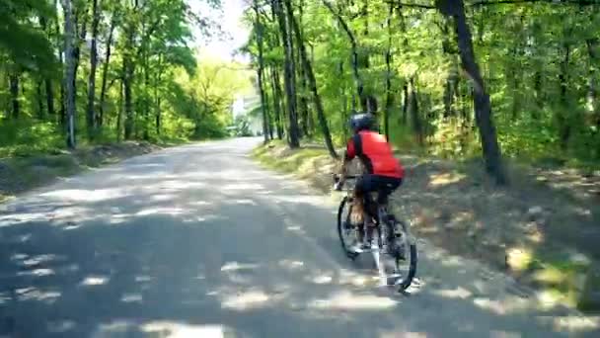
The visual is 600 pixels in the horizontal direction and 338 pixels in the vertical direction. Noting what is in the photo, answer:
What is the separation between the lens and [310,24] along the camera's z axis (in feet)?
83.3

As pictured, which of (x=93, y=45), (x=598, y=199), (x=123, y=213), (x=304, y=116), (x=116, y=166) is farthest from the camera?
(x=304, y=116)

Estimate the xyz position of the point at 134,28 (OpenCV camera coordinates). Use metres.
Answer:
(-11.54, -9.82, 42.06)

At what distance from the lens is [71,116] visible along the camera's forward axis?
89.3 feet

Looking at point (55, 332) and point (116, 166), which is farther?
point (116, 166)

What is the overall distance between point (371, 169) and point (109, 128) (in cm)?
3631

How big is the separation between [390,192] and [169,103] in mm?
59043

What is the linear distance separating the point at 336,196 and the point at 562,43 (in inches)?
292

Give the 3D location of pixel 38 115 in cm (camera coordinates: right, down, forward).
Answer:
(-1906, -393, 4400)

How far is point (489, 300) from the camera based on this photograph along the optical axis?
620 cm

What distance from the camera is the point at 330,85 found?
28781 mm

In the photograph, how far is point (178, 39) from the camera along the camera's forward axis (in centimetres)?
4984

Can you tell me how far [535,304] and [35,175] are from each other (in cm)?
1675

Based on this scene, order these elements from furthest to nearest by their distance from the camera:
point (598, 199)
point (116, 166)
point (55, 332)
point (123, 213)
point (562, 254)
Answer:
point (116, 166) → point (123, 213) → point (598, 199) → point (562, 254) → point (55, 332)

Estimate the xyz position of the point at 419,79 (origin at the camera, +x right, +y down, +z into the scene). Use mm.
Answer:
(3881, -2890, 19500)

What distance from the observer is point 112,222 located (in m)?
10.8

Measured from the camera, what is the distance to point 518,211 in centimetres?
929

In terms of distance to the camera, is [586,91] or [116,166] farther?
[116,166]

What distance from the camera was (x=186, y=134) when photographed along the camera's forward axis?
73875 millimetres

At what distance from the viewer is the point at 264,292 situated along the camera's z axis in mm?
6539

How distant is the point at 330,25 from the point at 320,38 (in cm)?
134

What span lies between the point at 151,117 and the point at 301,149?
2967cm
